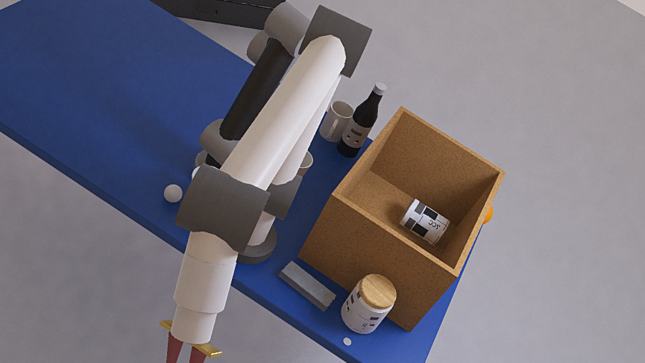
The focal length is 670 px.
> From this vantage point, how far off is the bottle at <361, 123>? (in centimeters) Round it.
~170 centimetres
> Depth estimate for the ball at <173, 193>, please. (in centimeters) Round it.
~145 centimetres
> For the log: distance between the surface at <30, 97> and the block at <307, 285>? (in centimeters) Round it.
~77 centimetres
